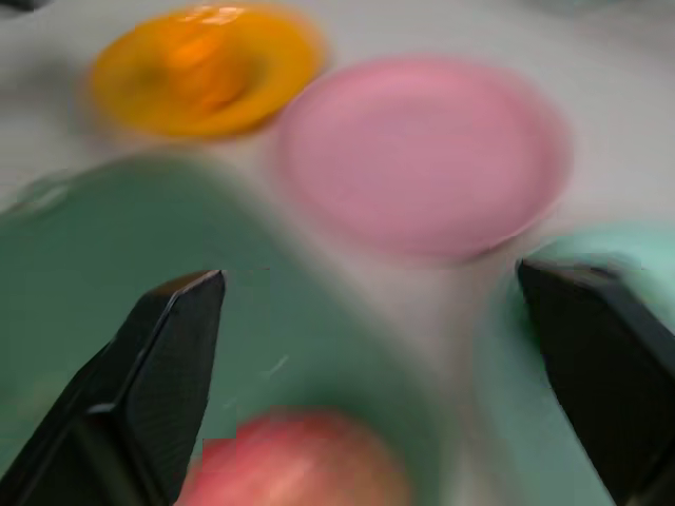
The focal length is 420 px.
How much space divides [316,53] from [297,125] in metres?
0.101

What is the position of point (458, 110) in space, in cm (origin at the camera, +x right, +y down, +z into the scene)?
(9.7, -11.0, 32.3)

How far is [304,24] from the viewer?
0.415 m

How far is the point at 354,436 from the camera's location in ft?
0.483

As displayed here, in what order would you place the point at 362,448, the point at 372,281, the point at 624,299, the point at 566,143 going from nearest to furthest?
the point at 624,299, the point at 362,448, the point at 372,281, the point at 566,143

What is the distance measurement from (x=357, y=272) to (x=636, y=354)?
0.628 ft

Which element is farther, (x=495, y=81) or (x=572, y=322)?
(x=495, y=81)

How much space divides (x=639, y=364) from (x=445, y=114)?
292 millimetres

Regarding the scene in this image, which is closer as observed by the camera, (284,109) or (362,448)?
(362,448)

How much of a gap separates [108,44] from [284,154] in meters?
0.254

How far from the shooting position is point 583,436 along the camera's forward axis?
7.7 cm

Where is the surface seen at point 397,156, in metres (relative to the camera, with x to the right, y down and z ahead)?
(0.046, -0.069, 0.302)

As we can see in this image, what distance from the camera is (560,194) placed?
27.2cm

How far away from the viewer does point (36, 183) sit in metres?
0.301

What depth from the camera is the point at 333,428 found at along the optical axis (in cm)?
14.7

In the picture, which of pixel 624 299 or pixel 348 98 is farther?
pixel 348 98

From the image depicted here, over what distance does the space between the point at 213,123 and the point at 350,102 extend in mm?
109

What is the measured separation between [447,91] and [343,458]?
0.949 ft

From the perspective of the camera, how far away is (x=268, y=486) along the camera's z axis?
0.435 feet

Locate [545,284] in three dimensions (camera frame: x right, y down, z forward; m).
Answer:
(0.045, 0.007, 0.087)

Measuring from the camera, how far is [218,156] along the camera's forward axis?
1.019 feet

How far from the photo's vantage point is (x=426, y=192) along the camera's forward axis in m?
0.280

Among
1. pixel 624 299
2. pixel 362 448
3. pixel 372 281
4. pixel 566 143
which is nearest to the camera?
pixel 624 299
